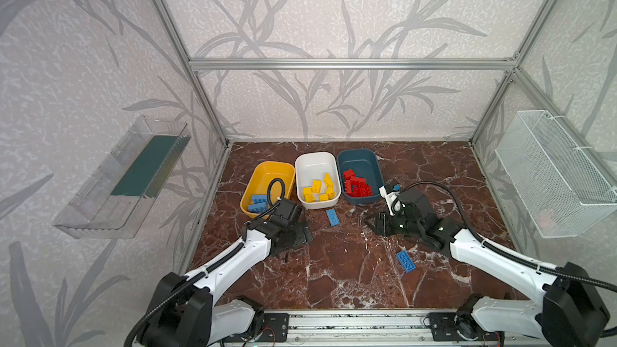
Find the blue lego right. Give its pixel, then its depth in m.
(403, 256), 0.867 m
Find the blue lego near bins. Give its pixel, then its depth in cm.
(333, 219), 97.0 cm
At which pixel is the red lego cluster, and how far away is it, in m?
(355, 187), 1.038 m
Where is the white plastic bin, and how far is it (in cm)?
(310, 167), 111.5 cm
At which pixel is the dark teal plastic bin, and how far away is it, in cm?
(366, 163), 113.6 cm
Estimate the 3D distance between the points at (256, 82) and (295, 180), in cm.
41.7
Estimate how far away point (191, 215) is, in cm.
101.6
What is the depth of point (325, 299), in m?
0.805
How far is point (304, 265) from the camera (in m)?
0.869
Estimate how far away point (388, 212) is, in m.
0.734
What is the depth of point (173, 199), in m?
0.912
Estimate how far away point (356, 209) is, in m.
1.006
